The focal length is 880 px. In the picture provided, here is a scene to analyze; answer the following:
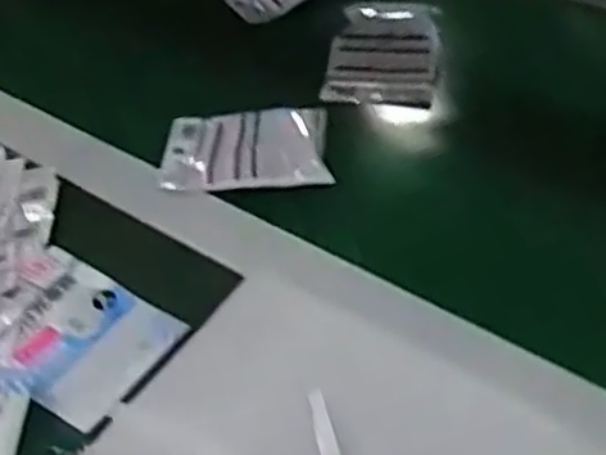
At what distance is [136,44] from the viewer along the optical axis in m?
0.995

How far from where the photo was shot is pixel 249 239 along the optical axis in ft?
2.121

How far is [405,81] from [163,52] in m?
0.333

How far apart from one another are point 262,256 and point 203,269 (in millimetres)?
43

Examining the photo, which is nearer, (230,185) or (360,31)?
(230,185)

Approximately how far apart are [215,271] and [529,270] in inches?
8.82

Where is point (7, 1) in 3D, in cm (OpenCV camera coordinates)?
(-33.0, -25.1, 96.6)

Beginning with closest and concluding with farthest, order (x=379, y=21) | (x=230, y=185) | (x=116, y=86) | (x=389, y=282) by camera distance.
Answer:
(x=389, y=282) < (x=230, y=185) < (x=379, y=21) < (x=116, y=86)

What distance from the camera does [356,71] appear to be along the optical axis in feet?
2.606

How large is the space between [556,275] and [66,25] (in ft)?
2.036

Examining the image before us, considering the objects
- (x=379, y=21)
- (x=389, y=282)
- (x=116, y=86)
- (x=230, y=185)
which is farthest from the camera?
(x=116, y=86)

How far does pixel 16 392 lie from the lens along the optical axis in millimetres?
545

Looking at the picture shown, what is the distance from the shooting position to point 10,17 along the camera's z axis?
3.218 feet

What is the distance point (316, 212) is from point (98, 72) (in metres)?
0.459

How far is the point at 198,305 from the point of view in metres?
0.607

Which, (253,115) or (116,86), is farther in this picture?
(116,86)

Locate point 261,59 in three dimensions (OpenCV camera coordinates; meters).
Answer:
(-0.046, -0.184, 0.961)

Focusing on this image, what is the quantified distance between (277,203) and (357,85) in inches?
6.79

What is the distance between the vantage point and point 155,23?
0.974 meters

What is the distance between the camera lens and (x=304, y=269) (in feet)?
2.029

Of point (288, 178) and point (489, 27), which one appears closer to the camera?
point (288, 178)

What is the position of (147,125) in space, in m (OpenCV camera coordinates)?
(-0.186, -0.122, 1.044)

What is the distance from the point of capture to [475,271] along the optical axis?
24.93 inches
